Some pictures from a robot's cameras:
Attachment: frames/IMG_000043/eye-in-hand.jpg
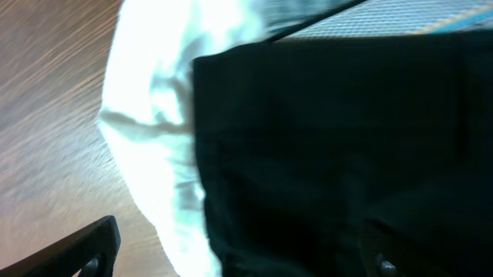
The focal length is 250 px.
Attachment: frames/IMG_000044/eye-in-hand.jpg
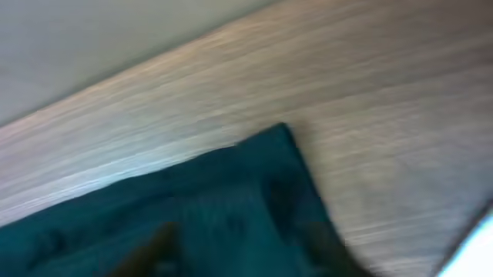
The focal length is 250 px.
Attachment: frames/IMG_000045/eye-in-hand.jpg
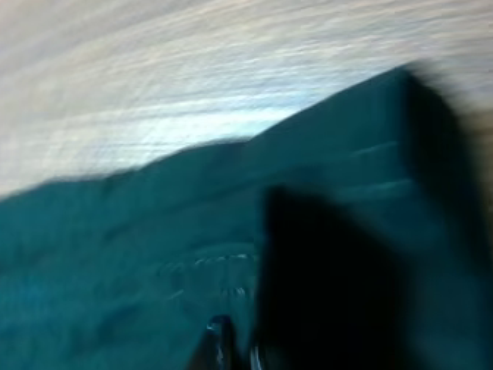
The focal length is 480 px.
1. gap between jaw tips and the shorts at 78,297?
105 mm.
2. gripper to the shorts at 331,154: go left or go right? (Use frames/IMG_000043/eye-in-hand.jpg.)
Right.
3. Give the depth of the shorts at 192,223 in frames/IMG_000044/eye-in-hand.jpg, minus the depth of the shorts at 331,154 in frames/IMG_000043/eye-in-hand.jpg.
102 mm.
